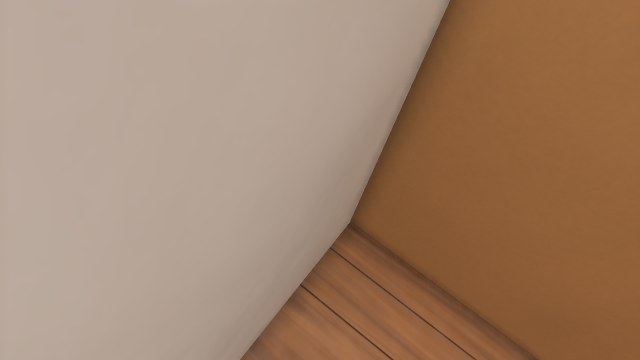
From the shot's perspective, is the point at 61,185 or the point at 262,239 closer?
the point at 61,185

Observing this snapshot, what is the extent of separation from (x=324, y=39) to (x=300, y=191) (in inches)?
6.73

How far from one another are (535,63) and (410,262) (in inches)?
21.94

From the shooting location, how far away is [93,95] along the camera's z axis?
102 millimetres

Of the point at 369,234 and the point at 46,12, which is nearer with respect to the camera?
the point at 46,12

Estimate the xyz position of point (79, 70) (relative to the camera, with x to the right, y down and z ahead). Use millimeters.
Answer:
(-61, -28, 94)

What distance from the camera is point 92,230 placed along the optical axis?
135mm

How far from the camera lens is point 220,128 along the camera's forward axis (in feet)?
0.543

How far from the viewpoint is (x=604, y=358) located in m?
0.632

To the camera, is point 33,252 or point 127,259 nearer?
point 33,252

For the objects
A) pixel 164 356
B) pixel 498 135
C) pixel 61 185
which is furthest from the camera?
pixel 498 135

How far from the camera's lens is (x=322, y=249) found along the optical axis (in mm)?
767

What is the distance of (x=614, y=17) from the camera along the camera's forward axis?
12.06 inches

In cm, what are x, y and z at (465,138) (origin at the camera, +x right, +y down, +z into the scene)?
(19.3, -5.5, 49.3)

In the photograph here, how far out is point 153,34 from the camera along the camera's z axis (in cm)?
10.6

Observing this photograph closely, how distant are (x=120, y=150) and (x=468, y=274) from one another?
2.364 feet

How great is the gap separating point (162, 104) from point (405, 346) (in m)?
0.781

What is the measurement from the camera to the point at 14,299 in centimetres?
12.3

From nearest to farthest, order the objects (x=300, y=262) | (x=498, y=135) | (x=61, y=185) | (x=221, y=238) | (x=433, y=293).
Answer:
(x=61, y=185)
(x=221, y=238)
(x=498, y=135)
(x=300, y=262)
(x=433, y=293)

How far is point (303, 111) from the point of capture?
234mm

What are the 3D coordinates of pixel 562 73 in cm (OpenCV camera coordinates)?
(23.6, -10.4, 36.1)

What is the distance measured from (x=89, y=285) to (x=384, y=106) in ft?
1.136

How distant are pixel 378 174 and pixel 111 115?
0.592 m
